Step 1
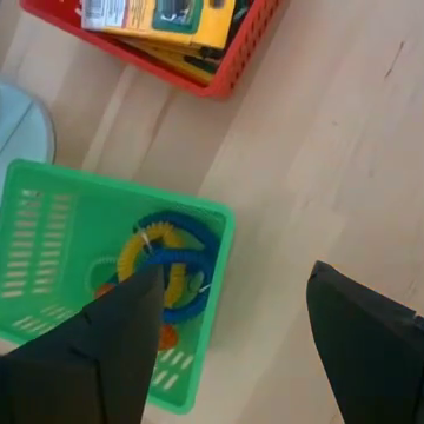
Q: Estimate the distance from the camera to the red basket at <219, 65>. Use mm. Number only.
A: 213
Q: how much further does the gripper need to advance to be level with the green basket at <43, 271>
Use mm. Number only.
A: 151
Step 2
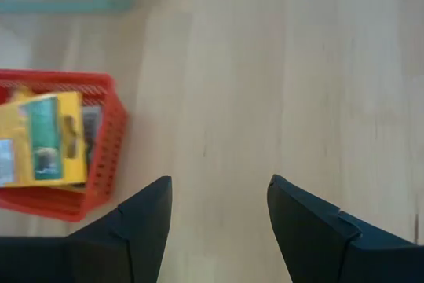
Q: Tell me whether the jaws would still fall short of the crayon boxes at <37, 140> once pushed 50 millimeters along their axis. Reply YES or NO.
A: YES
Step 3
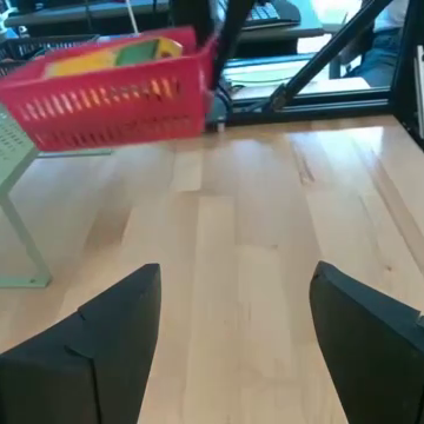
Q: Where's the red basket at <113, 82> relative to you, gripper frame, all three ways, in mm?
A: 66 to the left, 53 up, 162 forward
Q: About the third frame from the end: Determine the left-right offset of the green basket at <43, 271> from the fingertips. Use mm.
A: 125 to the left
